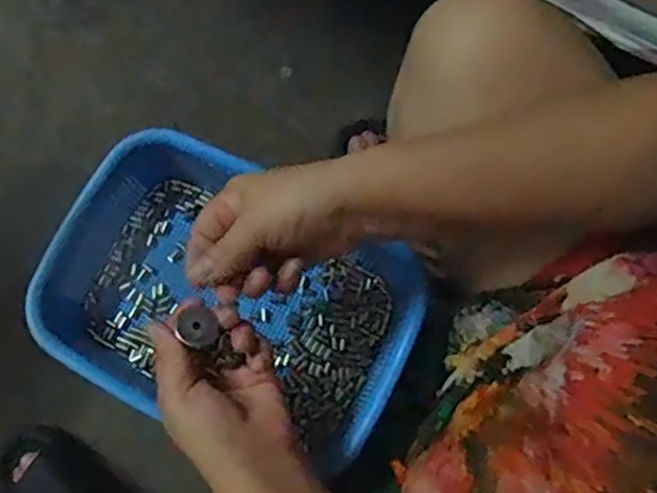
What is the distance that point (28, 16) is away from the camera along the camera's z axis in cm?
90.7

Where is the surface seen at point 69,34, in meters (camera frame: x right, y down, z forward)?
(-0.367, -0.300, 0.925)

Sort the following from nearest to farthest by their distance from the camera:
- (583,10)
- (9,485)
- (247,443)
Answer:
(247,443)
(583,10)
(9,485)

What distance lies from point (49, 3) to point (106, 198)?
47.3 centimetres

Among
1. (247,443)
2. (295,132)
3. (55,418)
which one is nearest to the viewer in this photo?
(247,443)

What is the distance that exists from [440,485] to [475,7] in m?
0.305

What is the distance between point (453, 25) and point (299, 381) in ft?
0.998

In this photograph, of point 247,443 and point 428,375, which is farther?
point 428,375

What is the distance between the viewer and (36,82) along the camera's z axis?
0.927 meters

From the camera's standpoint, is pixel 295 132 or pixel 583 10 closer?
pixel 583 10

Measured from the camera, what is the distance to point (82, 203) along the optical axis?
571 millimetres

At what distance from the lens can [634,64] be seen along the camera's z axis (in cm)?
55.6

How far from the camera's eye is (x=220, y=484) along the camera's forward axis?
39.5 cm

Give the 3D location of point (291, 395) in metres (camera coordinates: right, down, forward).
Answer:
(-0.032, 0.125, 0.558)

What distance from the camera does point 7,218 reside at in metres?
0.920

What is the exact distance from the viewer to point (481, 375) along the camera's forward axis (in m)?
0.487

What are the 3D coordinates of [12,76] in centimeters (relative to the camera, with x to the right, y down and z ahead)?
(-44.7, -24.1, 91.9)

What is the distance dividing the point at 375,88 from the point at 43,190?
0.493 meters

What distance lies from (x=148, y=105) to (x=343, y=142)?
0.290 metres

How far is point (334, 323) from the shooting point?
578 millimetres

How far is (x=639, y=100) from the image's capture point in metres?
0.402

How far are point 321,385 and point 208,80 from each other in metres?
0.557

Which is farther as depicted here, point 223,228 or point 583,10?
point 583,10
